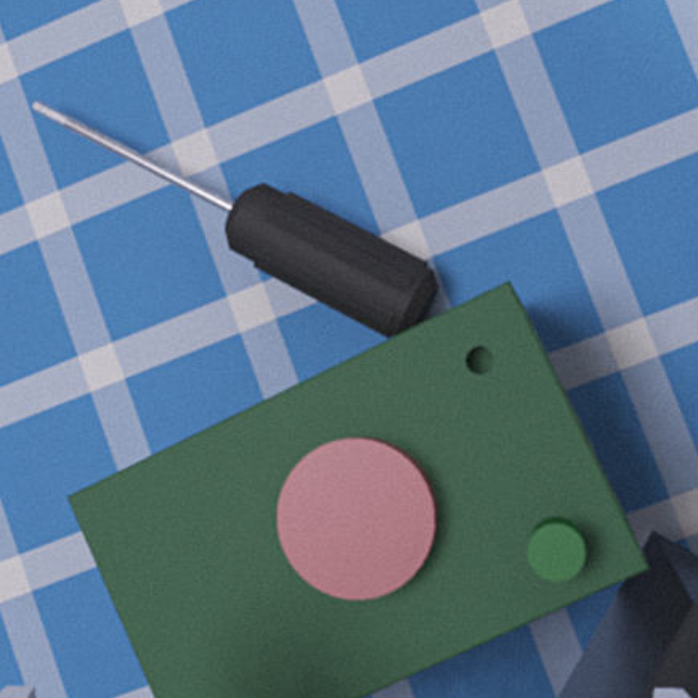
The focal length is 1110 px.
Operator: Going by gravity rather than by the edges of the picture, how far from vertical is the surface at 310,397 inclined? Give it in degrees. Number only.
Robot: 90
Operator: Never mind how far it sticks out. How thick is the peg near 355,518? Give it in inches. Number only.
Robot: 1.2
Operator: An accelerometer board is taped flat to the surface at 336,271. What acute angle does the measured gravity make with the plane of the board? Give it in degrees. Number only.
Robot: 82
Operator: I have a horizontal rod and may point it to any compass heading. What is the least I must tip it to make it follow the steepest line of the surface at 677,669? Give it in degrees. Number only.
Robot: 0
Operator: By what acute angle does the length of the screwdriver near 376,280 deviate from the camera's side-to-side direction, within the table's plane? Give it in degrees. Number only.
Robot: 28
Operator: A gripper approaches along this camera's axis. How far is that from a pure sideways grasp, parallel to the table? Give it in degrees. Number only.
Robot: 79
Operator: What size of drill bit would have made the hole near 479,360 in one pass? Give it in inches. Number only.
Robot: 0.2
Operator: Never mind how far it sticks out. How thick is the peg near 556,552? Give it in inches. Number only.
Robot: 0.4
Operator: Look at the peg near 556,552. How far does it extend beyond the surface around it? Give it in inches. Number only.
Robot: 0.4
